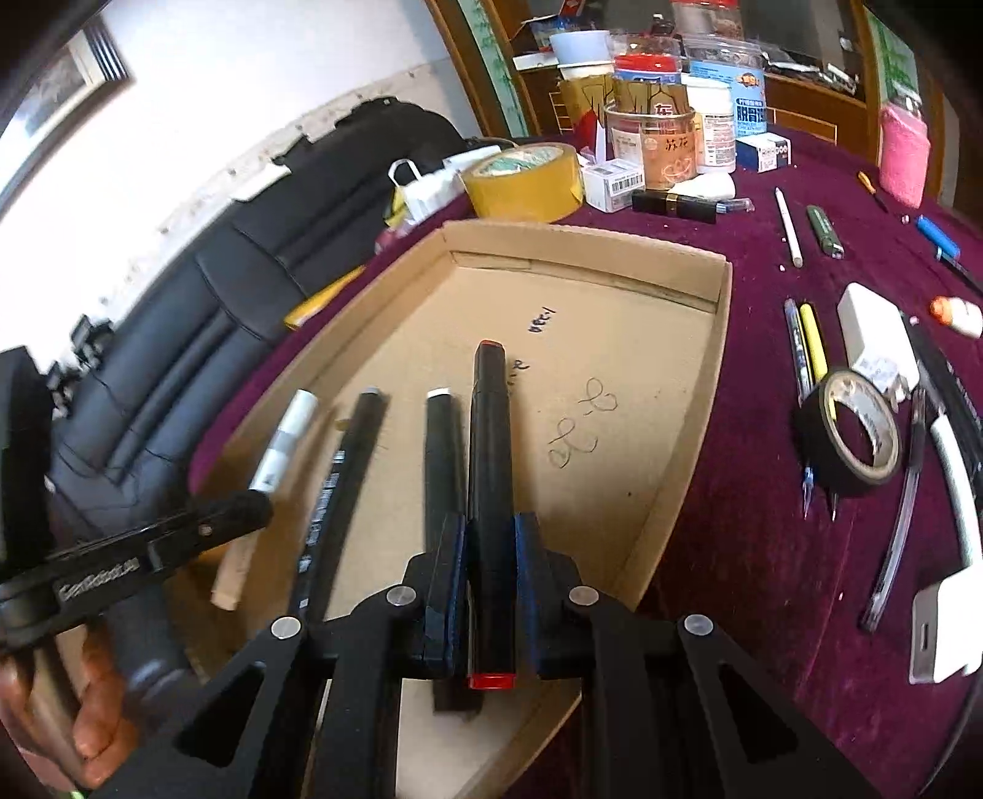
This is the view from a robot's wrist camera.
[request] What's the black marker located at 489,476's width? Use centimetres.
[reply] Approx. 1.5 centimetres
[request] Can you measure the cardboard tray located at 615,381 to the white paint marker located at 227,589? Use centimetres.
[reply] Approx. 21.4 centimetres
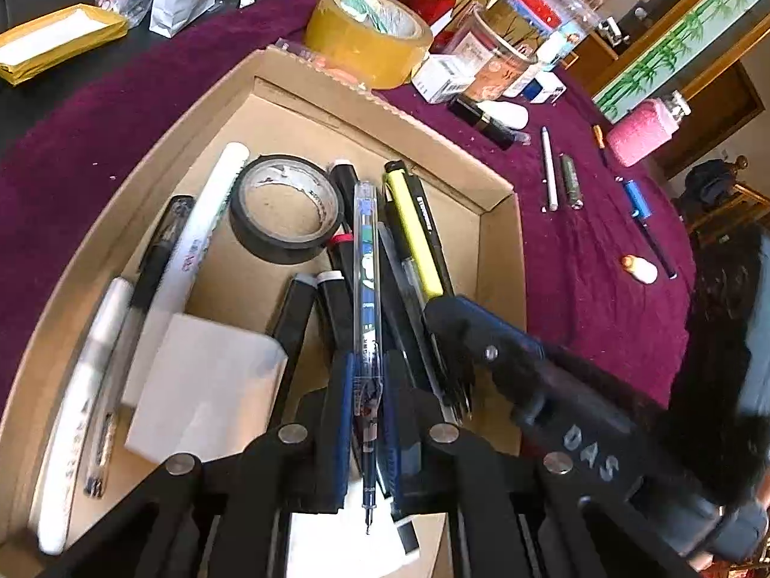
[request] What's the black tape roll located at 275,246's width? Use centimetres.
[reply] Approx. 5.6 centimetres
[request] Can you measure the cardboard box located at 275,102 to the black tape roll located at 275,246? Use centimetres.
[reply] Approx. 12.2 centimetres
